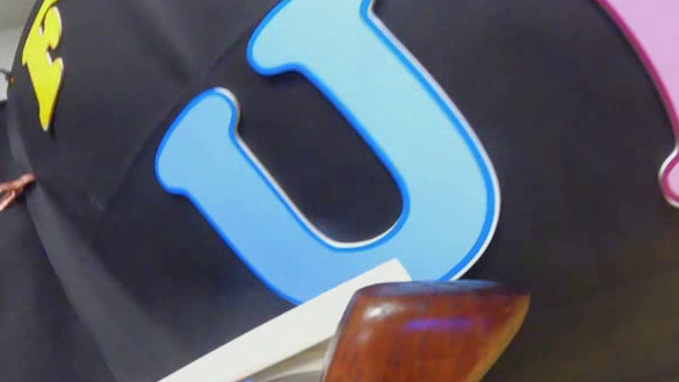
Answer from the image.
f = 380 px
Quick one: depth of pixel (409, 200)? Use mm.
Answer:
294 mm
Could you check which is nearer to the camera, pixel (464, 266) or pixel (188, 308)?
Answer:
Pixel (464, 266)
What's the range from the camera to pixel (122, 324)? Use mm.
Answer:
522 mm
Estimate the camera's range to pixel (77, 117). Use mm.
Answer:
418 mm
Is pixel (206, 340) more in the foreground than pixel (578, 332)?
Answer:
No
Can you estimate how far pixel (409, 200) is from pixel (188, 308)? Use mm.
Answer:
369 mm
